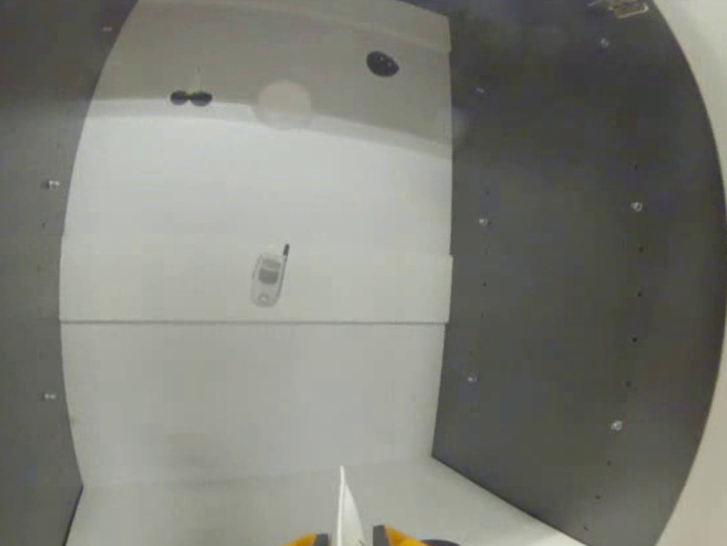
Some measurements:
**Question:** the depth at the cabinet at <248, 381>? I need it in cm.
**Answer:** 34.2 cm

**Question:** Could you check which is nearer to the camera, the spot at <549, 114> or the spot at <59, 380>?
**Answer:** the spot at <59, 380>

**Question:** How much larger is the depth of the spot at <382, 180> than that of the spot at <4, 197>? I need it in cm.
**Answer:** 25.1 cm

**Question:** Give me the range from the camera to the spot at <506, 292>. I need it in cm.
**Answer:** 35.6 cm

**Question:** So how far away from us is the spot at <337, 160> in this picture? I need it in cm.
**Answer:** 38.9 cm

**Question:** The spot at <549, 114> to the cabinet at <248, 381>, how far? I need it in cm.
**Answer:** 37.1 cm

**Question:** Say the depth of the spot at <304, 292>. I need it in cm.
**Answer:** 36.4 cm

**Question:** What is the direct line distance between the spot at <304, 292> and the spot at <59, 380>? I need it in cm.
**Answer:** 22.6 cm

